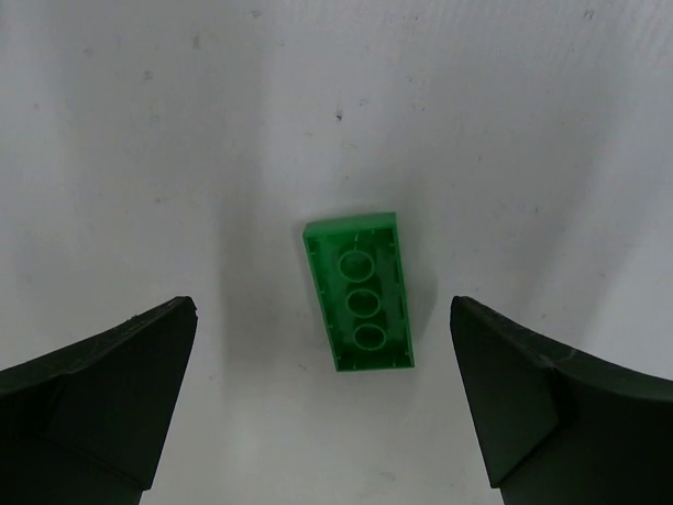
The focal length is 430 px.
(1) How much deeper does the surface at (74,293) sit in the image than the dark green lego @ (361,292) in centimeters? Number only.
Solution: 2.6
(2) Is the surface at (600,332) at less than 10 centimetres from the camera? Yes or no?
Solution: No.
(3) camera to the surface at (44,138) distance pls
Give it in centimeters. Number only.
Solution: 15.1
